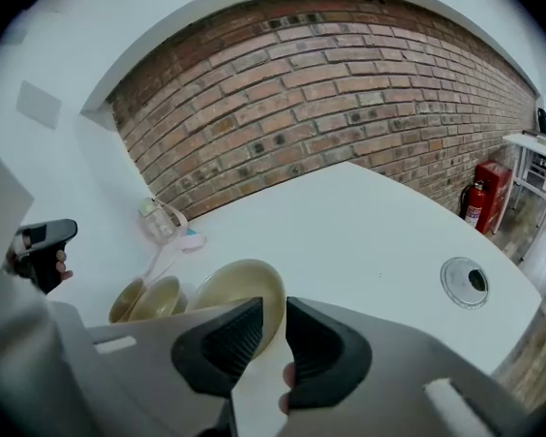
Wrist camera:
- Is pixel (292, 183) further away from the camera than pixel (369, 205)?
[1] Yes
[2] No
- 1
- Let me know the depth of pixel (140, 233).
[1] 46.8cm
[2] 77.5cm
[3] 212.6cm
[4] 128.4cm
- 1
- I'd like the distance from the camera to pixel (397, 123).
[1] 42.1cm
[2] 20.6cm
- 1
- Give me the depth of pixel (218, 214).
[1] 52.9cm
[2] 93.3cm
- 1
